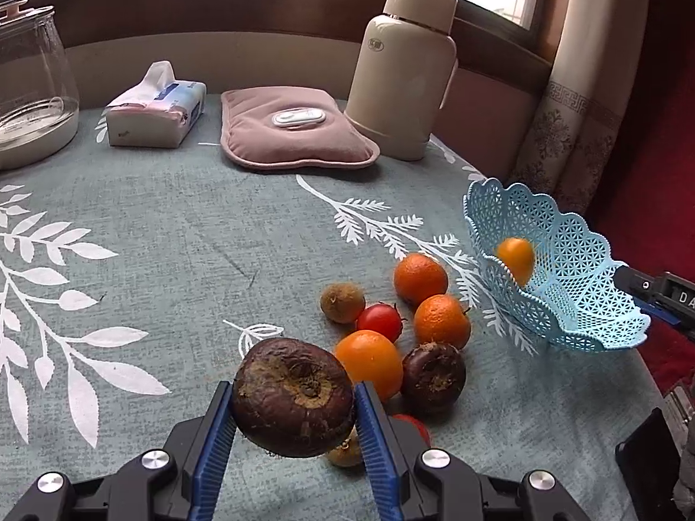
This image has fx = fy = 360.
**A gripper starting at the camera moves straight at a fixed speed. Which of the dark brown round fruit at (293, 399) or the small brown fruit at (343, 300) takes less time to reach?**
The dark brown round fruit

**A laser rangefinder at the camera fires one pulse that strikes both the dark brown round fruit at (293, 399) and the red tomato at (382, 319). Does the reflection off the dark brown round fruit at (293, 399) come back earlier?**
Yes

